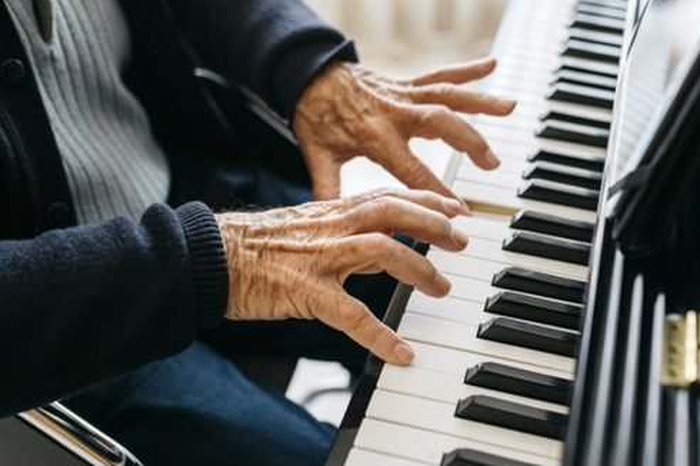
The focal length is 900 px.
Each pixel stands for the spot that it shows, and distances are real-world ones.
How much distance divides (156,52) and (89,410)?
514 mm

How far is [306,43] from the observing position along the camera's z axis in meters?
1.24

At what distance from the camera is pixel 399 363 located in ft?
2.90

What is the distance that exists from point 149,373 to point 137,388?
0.9 inches

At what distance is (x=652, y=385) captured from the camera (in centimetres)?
70

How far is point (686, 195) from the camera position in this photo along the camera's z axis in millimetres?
872

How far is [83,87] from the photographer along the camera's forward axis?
1.16 m

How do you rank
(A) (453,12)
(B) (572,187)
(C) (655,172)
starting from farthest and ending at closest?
(A) (453,12), (B) (572,187), (C) (655,172)

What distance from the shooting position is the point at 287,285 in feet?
2.93

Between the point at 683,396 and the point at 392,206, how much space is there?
13.2 inches

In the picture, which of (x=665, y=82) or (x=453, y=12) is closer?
(x=665, y=82)

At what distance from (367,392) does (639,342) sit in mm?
260

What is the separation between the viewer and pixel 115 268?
2.73ft

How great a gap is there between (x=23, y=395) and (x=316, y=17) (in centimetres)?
69

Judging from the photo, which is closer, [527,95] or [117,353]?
[117,353]

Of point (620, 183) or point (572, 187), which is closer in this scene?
point (620, 183)

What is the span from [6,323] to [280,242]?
0.87ft

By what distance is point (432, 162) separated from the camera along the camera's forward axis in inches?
94.3

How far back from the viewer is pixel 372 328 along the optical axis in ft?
2.88

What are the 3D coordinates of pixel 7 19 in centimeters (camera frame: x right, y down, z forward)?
(-38, -24, 102)

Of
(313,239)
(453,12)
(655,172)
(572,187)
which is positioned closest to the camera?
(655,172)

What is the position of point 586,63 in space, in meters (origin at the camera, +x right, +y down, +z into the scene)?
(0.35, -0.25, 1.33)

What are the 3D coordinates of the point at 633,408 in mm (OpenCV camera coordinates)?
(216, 133, 678)
